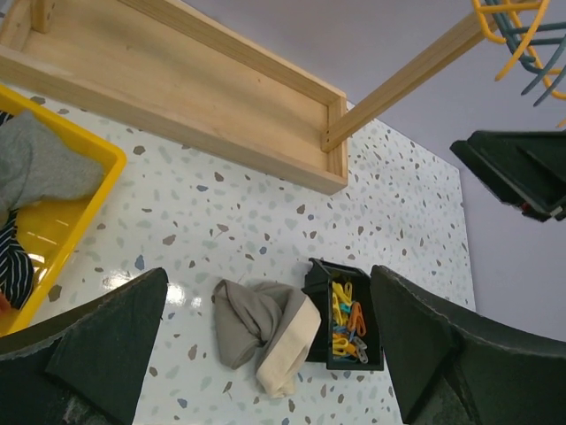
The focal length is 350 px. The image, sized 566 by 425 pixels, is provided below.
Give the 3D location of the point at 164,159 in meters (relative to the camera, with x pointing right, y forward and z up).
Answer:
(-0.194, 0.541, 0.087)

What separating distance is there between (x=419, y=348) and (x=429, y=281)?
79.5cm

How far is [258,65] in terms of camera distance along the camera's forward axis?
0.690m

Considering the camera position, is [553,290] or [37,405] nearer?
[37,405]

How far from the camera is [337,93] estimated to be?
2.488 feet

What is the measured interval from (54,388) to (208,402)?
0.455 m

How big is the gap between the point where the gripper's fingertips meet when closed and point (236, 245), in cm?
42.6

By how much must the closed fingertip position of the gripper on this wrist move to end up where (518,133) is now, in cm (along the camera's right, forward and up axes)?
(18.6, 11.5, 8.8)

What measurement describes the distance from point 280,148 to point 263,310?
0.321 meters

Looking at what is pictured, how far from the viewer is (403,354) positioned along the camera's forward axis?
0.109 meters

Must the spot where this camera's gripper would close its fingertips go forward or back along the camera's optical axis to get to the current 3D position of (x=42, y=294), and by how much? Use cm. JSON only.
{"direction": "forward", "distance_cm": 20.5}

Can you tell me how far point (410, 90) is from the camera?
57.0 cm

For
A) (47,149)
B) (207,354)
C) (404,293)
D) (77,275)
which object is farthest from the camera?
(207,354)

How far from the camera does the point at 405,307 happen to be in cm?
10.7

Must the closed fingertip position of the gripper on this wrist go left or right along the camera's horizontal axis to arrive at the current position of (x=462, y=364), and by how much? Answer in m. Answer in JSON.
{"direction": "right", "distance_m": 0.046}

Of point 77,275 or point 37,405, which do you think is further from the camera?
point 77,275

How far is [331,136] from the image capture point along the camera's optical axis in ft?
2.391

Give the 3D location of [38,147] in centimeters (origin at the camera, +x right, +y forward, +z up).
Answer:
(-28.0, 38.1, 7.6)

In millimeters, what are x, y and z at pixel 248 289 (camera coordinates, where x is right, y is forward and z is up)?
(-59, 514, -111)

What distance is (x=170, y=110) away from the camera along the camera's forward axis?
565 mm

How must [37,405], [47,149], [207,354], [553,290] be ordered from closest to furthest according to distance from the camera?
[37,405]
[47,149]
[207,354]
[553,290]

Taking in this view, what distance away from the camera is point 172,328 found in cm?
47.3

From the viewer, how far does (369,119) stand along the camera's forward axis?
64.4 cm

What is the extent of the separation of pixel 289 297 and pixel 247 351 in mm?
98

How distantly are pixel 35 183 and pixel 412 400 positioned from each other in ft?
1.377

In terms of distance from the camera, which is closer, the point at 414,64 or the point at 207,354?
the point at 207,354

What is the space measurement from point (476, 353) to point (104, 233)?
48.4cm
